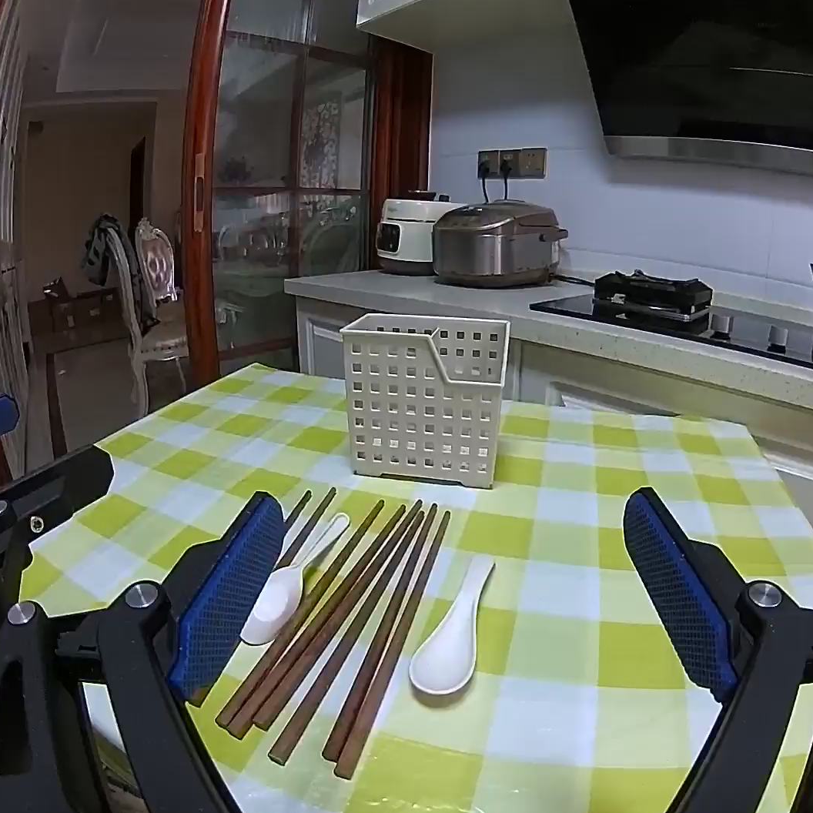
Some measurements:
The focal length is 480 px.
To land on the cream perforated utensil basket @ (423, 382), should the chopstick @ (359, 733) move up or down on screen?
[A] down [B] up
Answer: [B]
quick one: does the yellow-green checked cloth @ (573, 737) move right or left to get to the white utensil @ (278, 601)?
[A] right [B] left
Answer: [B]
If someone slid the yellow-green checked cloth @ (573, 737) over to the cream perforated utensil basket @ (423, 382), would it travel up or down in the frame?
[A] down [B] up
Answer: [B]
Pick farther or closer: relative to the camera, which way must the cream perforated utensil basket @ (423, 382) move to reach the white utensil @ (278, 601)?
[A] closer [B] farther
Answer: [A]
